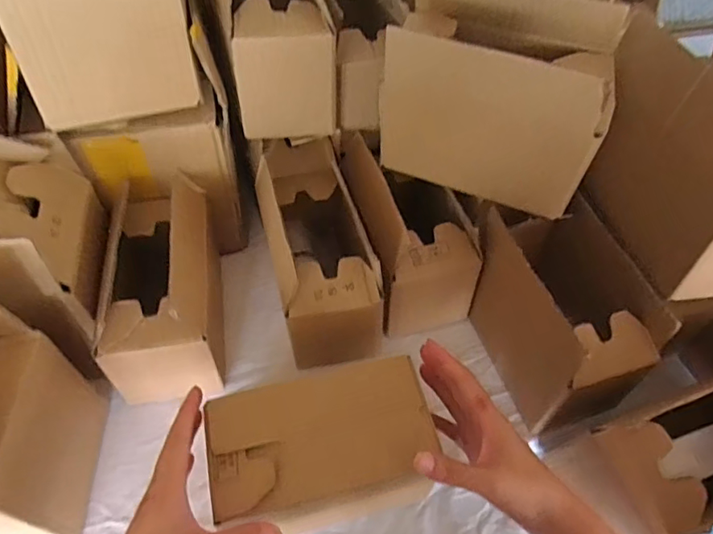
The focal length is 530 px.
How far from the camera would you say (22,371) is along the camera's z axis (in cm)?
39.7

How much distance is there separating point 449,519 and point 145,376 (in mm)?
311

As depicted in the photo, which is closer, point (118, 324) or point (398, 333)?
point (118, 324)

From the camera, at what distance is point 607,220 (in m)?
0.485

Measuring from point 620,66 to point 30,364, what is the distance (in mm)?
524

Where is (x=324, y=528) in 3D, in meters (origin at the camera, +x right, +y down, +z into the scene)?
(-0.029, 0.239, 0.486)

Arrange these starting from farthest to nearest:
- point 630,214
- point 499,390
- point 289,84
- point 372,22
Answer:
point 372,22 > point 499,390 > point 289,84 > point 630,214

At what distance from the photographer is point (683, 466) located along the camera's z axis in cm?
53.4

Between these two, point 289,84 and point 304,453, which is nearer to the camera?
point 304,453

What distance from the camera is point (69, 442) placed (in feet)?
1.496

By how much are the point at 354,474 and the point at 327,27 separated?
0.380m

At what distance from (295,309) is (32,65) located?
0.289m

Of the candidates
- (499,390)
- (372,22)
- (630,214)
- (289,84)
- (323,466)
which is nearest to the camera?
(323,466)

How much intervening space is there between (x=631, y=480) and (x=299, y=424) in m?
0.259

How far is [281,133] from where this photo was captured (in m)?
0.545

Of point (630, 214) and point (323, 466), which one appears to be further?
point (630, 214)

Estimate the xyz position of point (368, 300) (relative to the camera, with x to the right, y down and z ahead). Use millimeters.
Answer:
(11, 31, 491)

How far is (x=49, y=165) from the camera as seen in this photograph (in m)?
0.479

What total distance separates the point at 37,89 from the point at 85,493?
13.88 inches

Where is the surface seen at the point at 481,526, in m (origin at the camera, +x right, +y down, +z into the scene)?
(0.115, 0.239, 0.490)

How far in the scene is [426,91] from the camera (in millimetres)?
437

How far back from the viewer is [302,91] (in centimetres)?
51.3

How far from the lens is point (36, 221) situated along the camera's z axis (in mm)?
447
